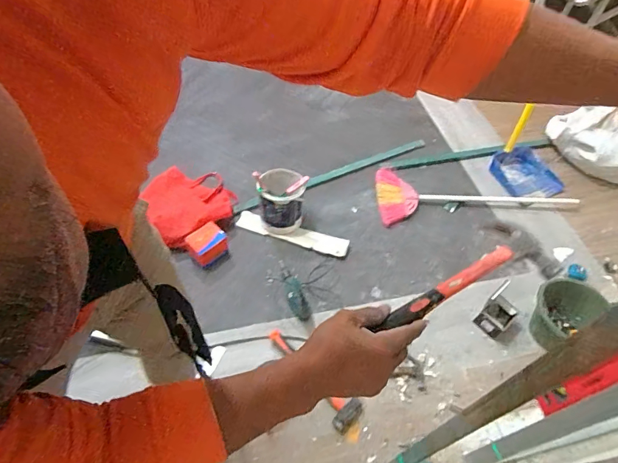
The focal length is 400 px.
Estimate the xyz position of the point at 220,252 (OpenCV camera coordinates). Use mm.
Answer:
(-326, 77, 1476)

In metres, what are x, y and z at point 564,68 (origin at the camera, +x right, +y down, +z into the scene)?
(0.226, -0.145, 0.356)

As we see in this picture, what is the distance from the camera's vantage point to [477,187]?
5.967 ft

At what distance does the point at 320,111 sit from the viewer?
200.5cm

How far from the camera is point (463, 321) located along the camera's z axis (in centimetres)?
143.1

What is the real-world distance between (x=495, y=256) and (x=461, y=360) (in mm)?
968

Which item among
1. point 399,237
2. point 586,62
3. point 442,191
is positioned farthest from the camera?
point 442,191

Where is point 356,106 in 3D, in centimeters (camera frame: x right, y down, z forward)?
(23.6, -62.2, 198.5)

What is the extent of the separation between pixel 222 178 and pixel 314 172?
0.41 metres

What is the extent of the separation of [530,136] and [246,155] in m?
1.39

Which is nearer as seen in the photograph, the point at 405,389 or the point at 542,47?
the point at 542,47

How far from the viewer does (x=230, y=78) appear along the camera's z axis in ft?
6.93

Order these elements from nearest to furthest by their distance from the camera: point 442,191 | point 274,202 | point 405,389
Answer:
point 405,389 < point 274,202 < point 442,191

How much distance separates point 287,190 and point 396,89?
113.7 centimetres

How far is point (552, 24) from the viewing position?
0.33m

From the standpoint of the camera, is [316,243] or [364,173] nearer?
[316,243]

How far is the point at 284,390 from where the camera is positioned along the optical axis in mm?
417

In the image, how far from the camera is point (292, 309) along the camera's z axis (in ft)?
4.62

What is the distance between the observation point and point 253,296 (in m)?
1.45

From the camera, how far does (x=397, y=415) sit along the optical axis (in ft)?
4.00

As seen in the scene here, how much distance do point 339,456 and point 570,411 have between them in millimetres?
610

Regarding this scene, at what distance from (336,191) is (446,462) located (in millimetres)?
1071

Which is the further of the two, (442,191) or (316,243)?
(442,191)
